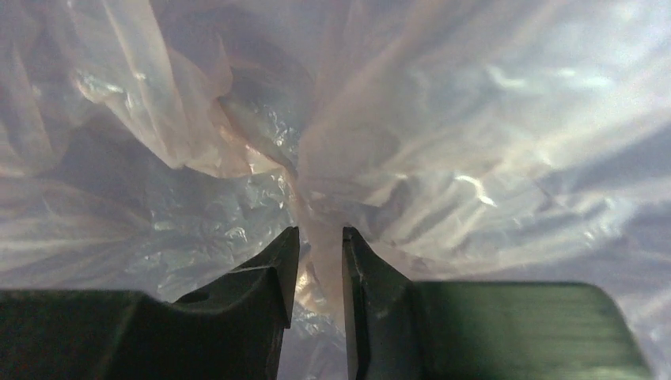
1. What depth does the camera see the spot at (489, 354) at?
3.0 cm
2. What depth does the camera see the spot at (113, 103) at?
16.1 cm
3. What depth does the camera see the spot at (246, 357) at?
6.5 cm
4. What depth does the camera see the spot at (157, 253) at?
18.2 cm
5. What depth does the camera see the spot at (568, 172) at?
17.3 cm
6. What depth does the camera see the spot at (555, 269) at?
18.1 cm
